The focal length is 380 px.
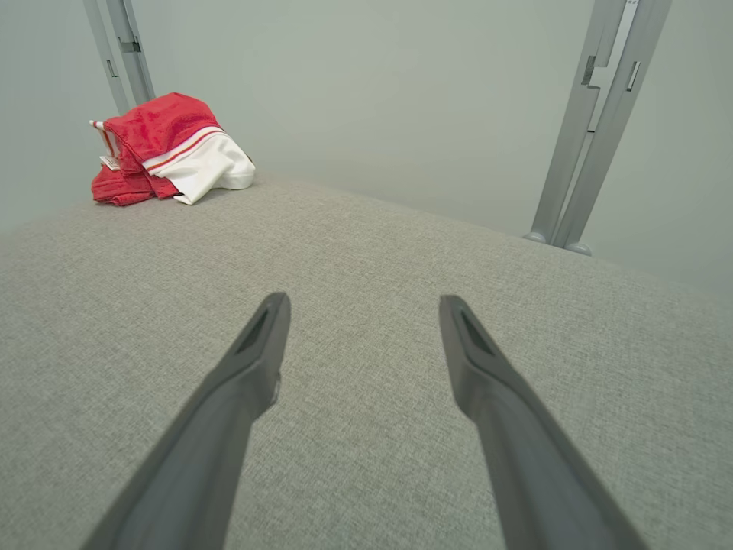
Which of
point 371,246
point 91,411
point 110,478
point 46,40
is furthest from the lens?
point 46,40

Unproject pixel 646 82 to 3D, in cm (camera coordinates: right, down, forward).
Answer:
(35.7, -24.6, 48.0)

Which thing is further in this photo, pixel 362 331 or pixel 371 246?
pixel 371 246

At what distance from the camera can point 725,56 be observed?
42.9 centimetres

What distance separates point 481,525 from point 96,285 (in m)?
0.31

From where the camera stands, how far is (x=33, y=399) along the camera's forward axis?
0.21 m

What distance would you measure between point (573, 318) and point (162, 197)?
42.6cm

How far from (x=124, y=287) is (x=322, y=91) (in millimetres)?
566

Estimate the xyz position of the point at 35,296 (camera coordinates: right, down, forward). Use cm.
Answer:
(-26.1, 1.7, 27.9)

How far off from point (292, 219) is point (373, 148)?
0.40 m

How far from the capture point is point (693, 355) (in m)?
0.24

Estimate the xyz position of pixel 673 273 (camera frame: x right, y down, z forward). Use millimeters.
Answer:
(462, -3, 573)

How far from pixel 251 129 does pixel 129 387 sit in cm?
75.6

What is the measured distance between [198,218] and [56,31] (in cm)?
68.7

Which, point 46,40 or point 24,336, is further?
point 46,40

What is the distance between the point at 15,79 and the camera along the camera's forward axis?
655 mm

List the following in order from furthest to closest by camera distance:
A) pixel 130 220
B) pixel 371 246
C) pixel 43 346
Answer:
pixel 130 220, pixel 371 246, pixel 43 346

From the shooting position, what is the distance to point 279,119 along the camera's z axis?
0.79 meters

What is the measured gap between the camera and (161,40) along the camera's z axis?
83.6cm

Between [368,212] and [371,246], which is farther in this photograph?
[368,212]

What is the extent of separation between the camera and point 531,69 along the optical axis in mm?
533

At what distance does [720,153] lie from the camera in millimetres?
477

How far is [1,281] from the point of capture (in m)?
0.30
